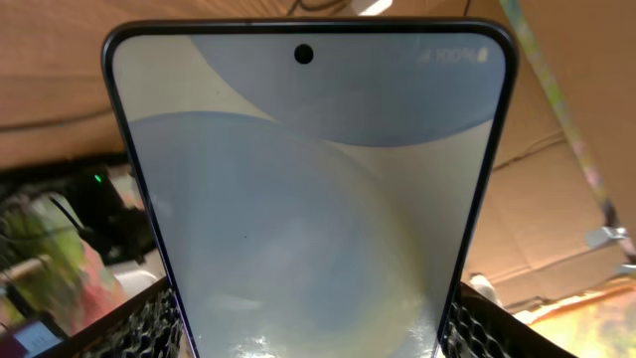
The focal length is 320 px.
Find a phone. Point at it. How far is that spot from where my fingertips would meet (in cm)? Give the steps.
Where the fingertips would meet: at (315, 294), depth ≈ 9.5 cm
Phone: at (310, 127), depth ≈ 6.4 cm
Forward = object depth − fingertip depth = 6.4 − 9.5 = -3.1 cm
Right of the fingertips ≈ -0.1 cm
Down from the fingertips ≈ -4.4 cm
Total distance = √(forward² + right² + down²) = √((-3.1)² + (-0.1)² + (-4.4)²) = 5.4 cm
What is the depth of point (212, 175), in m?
0.069
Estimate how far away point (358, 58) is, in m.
0.059
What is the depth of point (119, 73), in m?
0.062
